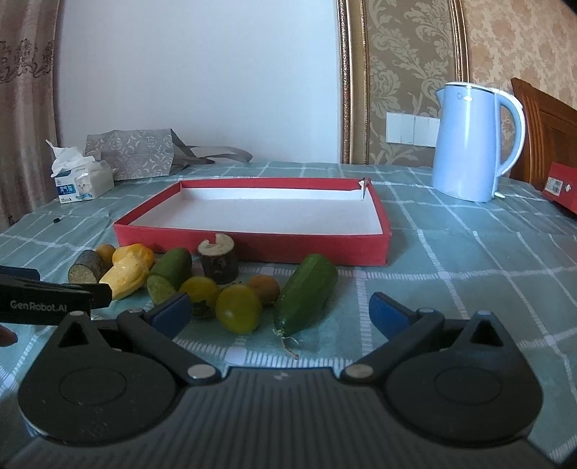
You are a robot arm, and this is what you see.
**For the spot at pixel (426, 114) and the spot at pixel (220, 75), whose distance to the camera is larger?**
The spot at pixel (220, 75)

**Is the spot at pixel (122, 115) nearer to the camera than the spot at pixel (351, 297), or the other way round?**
The spot at pixel (351, 297)

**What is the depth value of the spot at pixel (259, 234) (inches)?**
9.8 inches

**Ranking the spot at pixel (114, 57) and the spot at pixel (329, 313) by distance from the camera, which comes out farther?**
The spot at pixel (114, 57)

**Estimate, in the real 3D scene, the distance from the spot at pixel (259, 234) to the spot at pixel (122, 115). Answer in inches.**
38.3 inches

